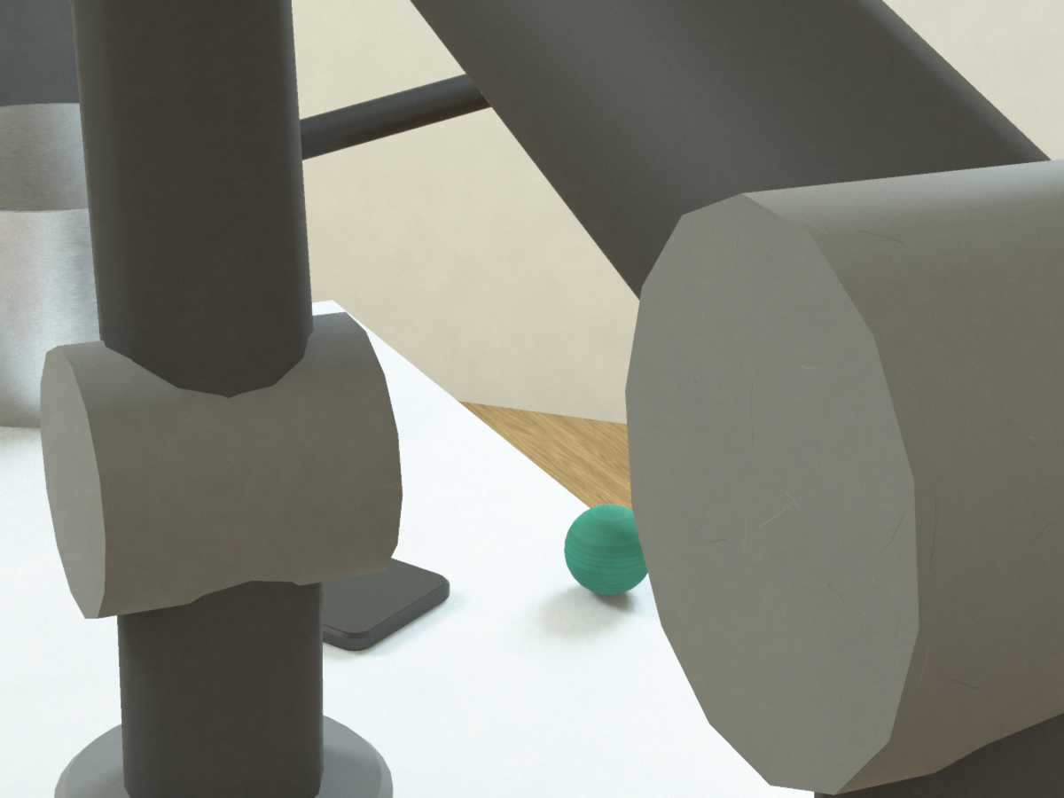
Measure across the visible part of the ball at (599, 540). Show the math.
Real size ≈ 3.8 cm
Edges: (592, 508), (613, 594)
Size in the image = √((613 - 592)² + (594 - 508)²) = 89 px
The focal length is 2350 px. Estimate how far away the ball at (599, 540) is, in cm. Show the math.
Depth = focal length × real size / size in the image = 2350 × 3.8 / 89 = 100.3 cm
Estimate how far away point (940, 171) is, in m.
0.365
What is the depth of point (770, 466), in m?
0.343
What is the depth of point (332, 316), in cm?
78.2
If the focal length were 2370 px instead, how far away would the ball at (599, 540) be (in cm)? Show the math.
Depth = focal length × real size / size in the image = 2370 × 3.8 / 89 = 101.2 cm
